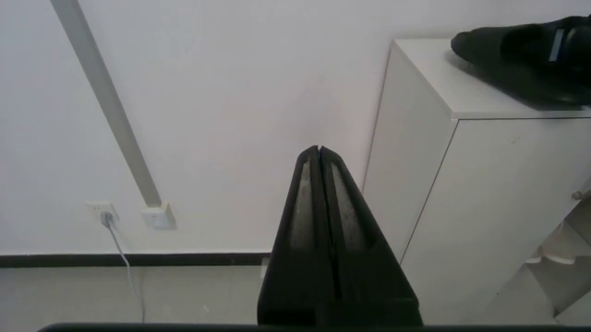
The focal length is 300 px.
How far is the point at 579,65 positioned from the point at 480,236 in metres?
0.23

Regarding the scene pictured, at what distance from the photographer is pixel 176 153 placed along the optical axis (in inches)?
23.01

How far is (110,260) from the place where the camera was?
798 mm

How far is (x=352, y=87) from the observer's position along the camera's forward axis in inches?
20.00

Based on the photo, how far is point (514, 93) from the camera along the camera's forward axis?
0.29 meters

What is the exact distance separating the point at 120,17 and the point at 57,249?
65.8 cm

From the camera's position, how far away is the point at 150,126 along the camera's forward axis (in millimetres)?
544

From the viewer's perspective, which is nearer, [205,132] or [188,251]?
[205,132]

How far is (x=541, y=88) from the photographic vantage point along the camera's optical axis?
275 mm

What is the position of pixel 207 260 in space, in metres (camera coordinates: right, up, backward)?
(-0.228, -0.242, -0.801)

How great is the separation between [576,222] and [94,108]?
93.5cm

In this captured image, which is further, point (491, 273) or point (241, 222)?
point (241, 222)

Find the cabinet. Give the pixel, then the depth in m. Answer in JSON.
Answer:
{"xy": [480, 184], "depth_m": 0.340}

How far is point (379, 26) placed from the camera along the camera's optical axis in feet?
1.47

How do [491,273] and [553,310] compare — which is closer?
[491,273]

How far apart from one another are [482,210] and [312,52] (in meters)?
0.33

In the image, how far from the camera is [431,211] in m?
0.37

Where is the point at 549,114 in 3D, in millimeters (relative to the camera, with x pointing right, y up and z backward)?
(246, 53, -280)
